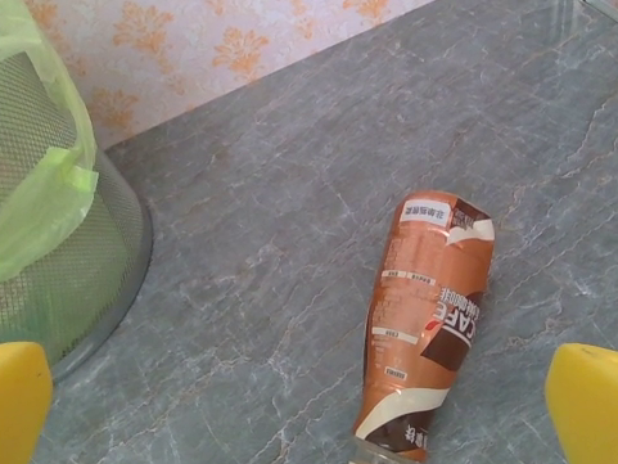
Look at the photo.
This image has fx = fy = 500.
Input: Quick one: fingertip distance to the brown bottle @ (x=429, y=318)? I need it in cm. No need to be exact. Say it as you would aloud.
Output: seventeen centimetres
